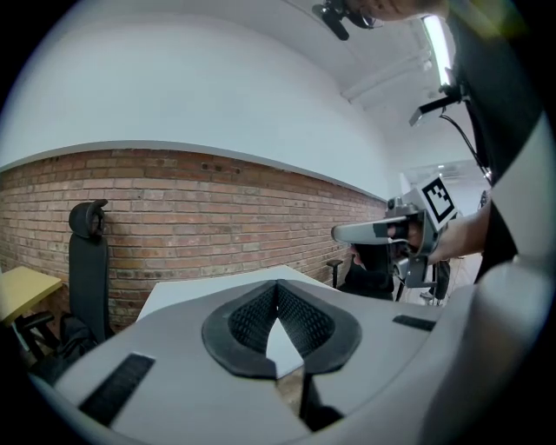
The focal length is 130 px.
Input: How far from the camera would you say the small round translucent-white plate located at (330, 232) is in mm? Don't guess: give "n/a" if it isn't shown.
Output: n/a
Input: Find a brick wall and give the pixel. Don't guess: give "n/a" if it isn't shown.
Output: (200, 216)
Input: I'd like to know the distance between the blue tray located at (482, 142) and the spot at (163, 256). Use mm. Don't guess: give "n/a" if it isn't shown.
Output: n/a
